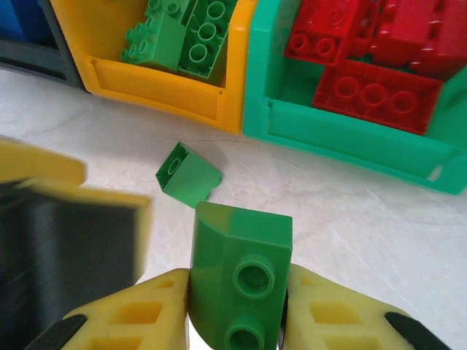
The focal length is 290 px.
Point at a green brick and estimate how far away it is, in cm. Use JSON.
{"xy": [242, 246], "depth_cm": 6.8}
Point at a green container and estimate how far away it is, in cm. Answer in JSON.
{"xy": [281, 117], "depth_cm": 15.7}
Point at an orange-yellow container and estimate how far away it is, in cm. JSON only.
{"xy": [95, 25], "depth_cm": 18.5}
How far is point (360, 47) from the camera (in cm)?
17.2
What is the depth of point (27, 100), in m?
0.262
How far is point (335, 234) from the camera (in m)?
0.186
